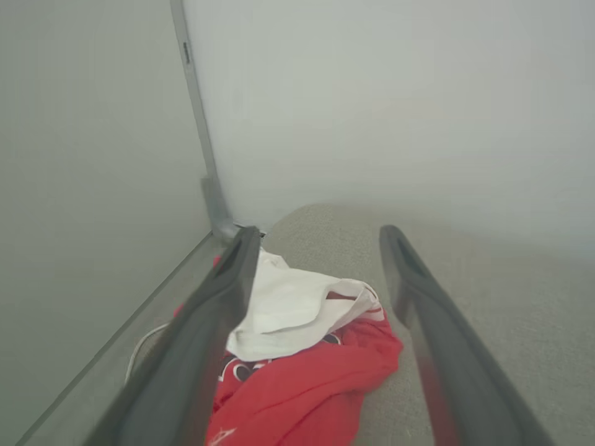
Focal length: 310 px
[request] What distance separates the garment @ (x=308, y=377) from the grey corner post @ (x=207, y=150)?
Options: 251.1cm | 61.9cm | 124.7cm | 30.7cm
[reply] 61.9cm
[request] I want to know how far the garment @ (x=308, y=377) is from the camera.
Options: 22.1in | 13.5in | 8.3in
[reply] 8.3in
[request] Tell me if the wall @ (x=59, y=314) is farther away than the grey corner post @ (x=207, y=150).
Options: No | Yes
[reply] No
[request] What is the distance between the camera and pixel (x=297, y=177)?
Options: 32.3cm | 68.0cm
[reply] 68.0cm
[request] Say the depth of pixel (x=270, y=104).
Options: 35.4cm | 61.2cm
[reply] 61.2cm
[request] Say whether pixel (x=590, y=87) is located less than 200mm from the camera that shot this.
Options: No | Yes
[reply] No
